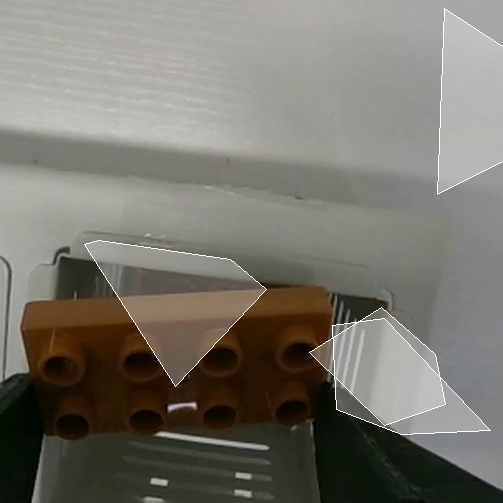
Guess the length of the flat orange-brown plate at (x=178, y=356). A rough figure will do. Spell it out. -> six centimetres
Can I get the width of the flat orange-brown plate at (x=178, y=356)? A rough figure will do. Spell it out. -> three centimetres
